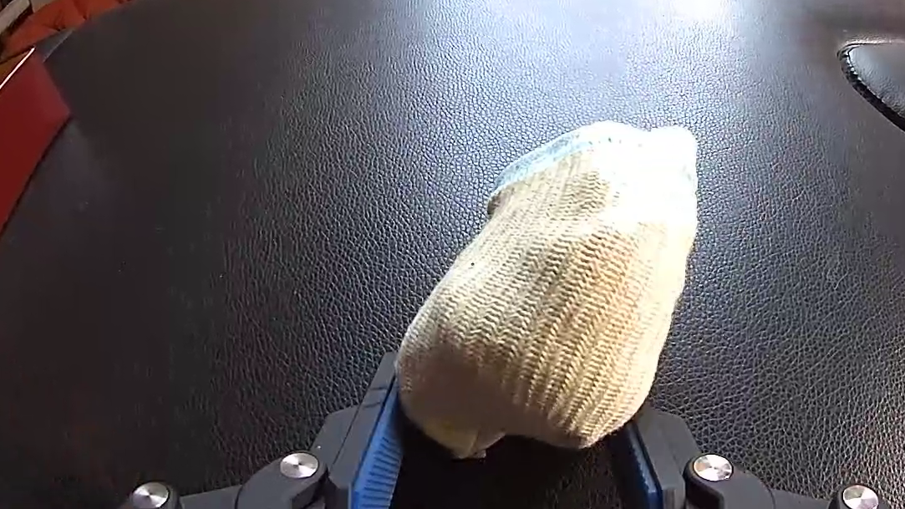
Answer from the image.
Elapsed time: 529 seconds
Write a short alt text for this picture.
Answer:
A bundled cream knitted item sits between two gripper fingers above a black, leather-textured surface.
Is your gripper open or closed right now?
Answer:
Open, fingers apart around an item
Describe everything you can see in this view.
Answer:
A bundled, cream-coloured ribbed knit item that looks like a rolled sock lies in the middle, with a pale blue edge at its far end and bright light falling on it. The two dark gripper fingers with blue inner pads are on either side of its near end. The surface beneath is black and leather-textured, with part of a red object at the left edge and a stitched black piece at the upper right.
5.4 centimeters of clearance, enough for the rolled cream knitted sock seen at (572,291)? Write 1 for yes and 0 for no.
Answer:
1
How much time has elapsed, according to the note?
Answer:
529 seconds
